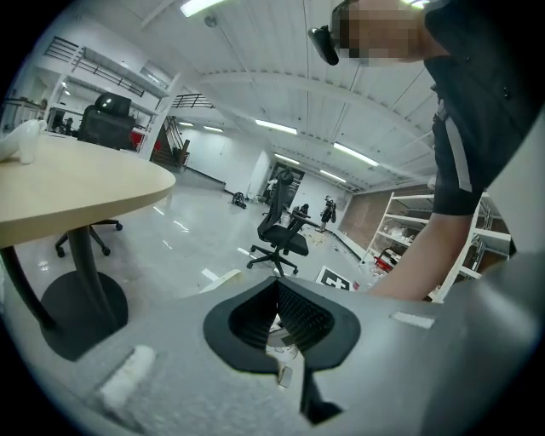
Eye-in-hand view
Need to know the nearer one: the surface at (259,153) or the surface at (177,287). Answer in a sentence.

That would be the surface at (177,287).

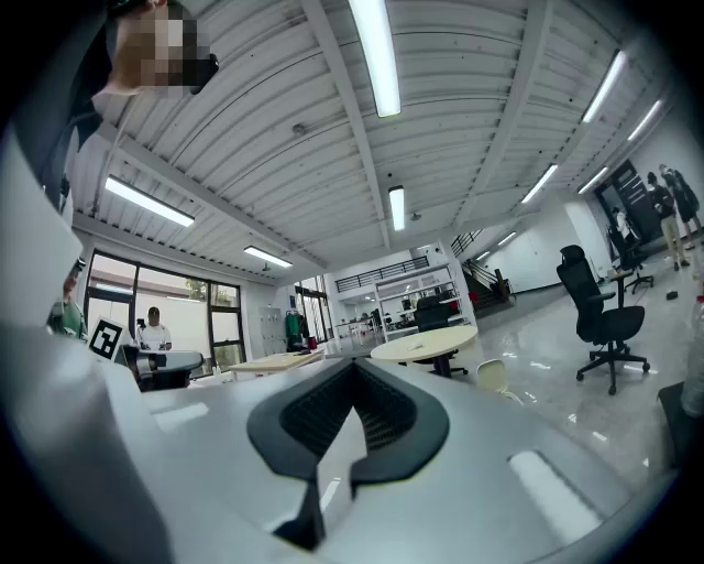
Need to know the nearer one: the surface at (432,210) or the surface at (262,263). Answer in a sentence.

That would be the surface at (432,210).

